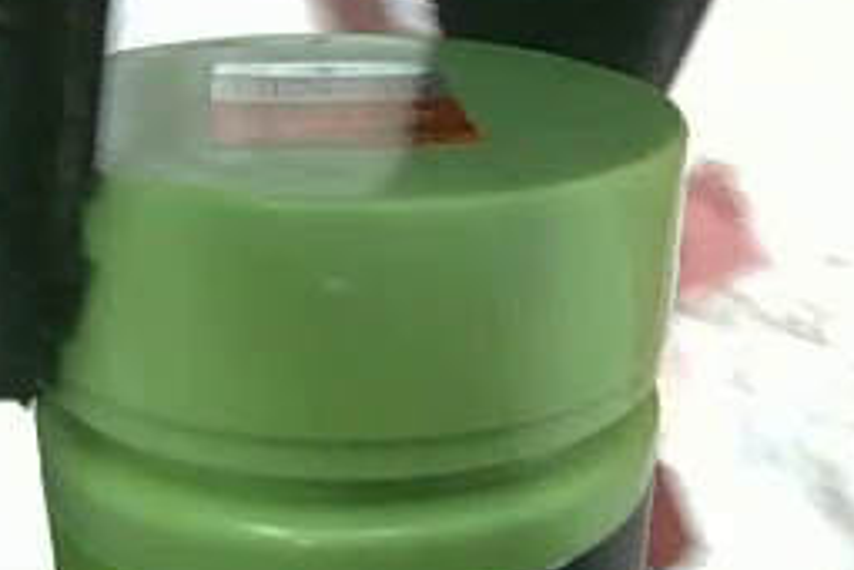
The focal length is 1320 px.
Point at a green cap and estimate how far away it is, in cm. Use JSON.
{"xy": [386, 253], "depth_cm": 7.7}
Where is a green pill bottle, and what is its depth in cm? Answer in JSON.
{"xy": [349, 424], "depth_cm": 8.1}
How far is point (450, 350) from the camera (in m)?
0.081
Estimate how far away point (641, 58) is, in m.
0.111
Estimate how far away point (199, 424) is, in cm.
8.3
